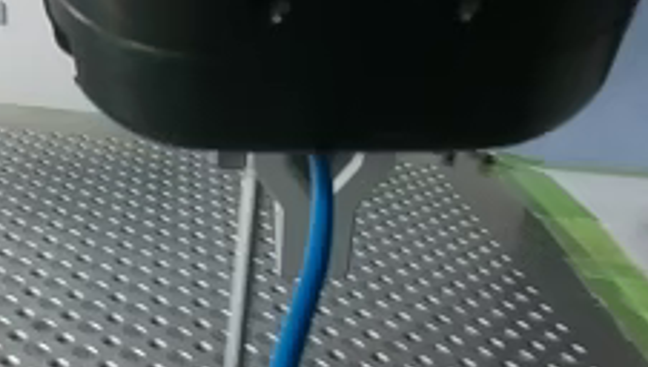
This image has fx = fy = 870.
What's the depth to pixel 405,159 in cm? A rough figure will do. Just the number.
=> 68
If you measured straight from pixel 124,179 to pixel 405,159 with a ruler, what would you get in cm? A rough figure will do. Just the number.
=> 23
How far back from the lens is pixel 534,351 in cm? A rough figure will do. Just the number.
=> 42
Pixel 534,356 vs the thin post at 239,288, which is nearer the lens?
=> thin post at 239,288
